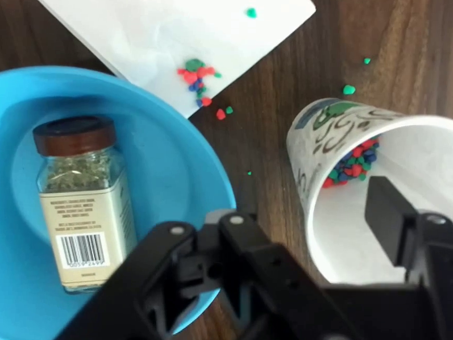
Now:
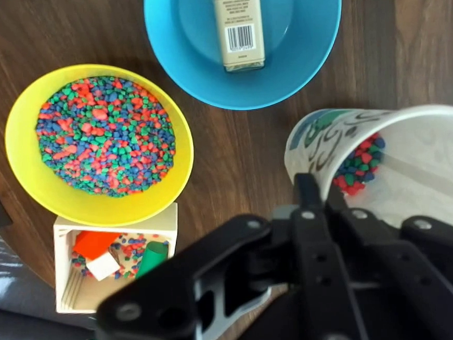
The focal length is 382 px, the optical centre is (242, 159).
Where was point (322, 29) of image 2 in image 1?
hidden
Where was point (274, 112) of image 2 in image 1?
hidden
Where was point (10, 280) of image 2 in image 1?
out of view
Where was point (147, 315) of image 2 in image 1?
on the gripper
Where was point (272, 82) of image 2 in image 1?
hidden
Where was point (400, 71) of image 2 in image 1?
hidden
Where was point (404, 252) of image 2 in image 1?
on the gripper
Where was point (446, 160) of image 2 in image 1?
moved
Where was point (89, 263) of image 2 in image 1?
out of view
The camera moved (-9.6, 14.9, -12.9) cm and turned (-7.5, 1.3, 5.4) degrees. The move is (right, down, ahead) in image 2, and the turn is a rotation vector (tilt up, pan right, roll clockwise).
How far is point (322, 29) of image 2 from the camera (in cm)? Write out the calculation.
Same point in image 1: hidden, so can't triangulate
Depth by eye ≈ 37.0 cm
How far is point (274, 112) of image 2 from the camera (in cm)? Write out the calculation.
Same point in image 1: hidden, so can't triangulate
Depth by eye ≈ 45.8 cm
